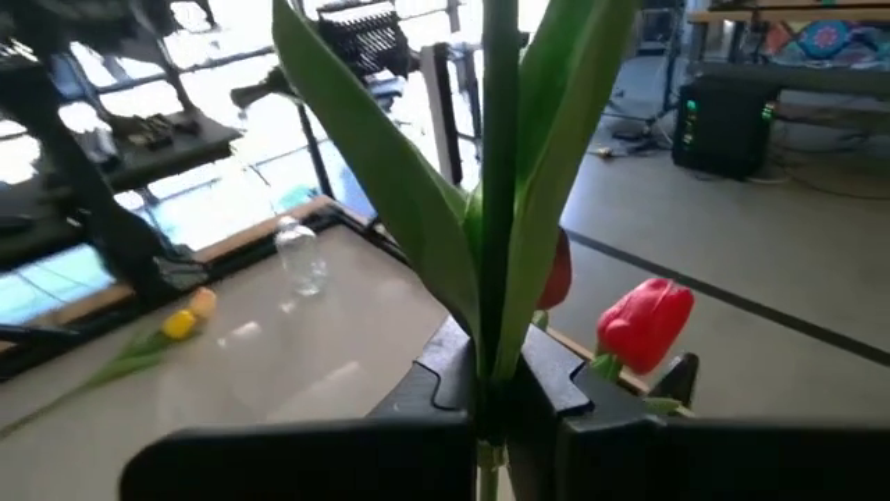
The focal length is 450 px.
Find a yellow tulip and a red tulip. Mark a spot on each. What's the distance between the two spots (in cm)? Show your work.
Yellow tulip: at (181, 322), depth ≈ 69.7 cm
Red tulip: at (641, 324), depth ≈ 20.0 cm
Offset across the image ≈ 51.5 cm
Depth offset = 69.7 − 20.0 = 49.7 cm
Straight-line distance = √(offset across the image² + depth offset²) = √(51.5² + 49.7²) = 71.6 cm
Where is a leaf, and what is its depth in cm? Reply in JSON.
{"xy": [419, 203], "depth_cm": 8.3}
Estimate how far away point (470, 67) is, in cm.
315.8
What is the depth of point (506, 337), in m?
0.09
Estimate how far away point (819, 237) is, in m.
2.10
